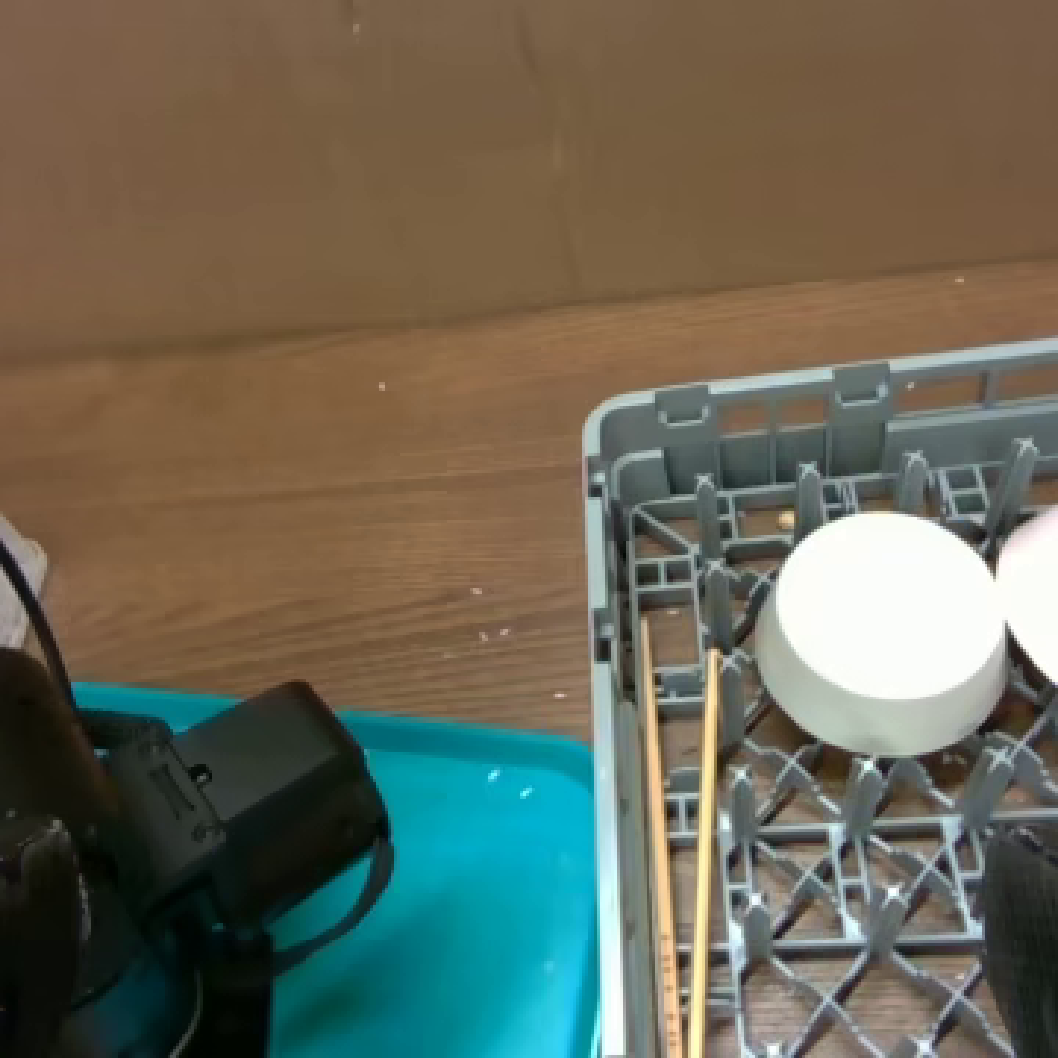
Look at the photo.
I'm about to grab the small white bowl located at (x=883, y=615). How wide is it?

Approx. 4 in

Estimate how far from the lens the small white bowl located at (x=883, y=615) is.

Approx. 17 in

